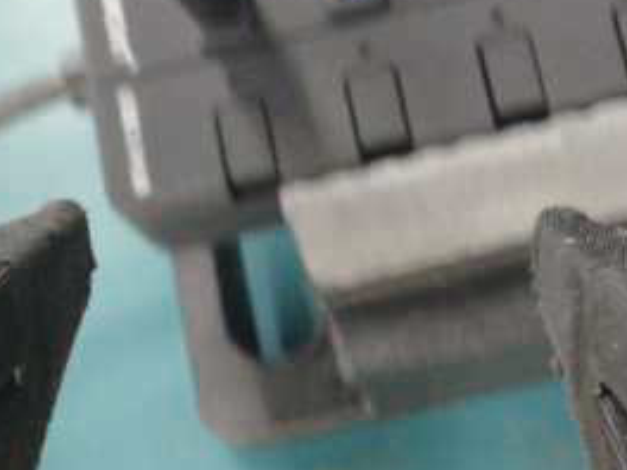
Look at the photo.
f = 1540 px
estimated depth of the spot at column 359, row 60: 234mm.
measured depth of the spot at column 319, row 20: 236mm.
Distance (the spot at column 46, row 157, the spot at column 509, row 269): 112mm.
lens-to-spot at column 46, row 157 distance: 303mm.
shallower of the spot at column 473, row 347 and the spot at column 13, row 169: The spot at column 473, row 347.
